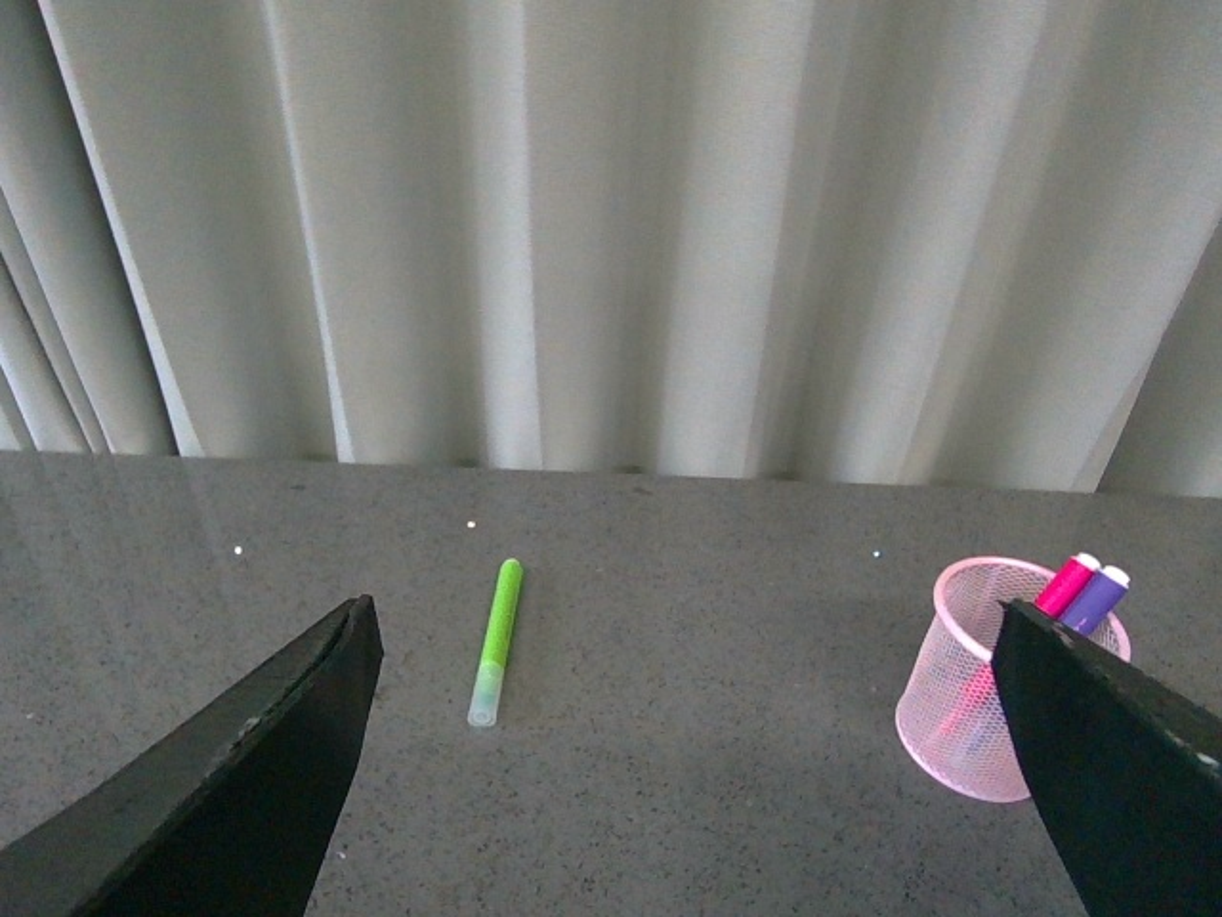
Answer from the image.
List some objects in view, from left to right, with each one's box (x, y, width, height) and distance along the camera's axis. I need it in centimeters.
gray curtain: [0, 0, 1222, 495]; 56.7 cm
green marker: [468, 558, 55, 170]; 43.0 cm
pink marker: [1033, 552, 69, 67]; 32.5 cm
purple marker: [1060, 565, 70, 71]; 31.9 cm

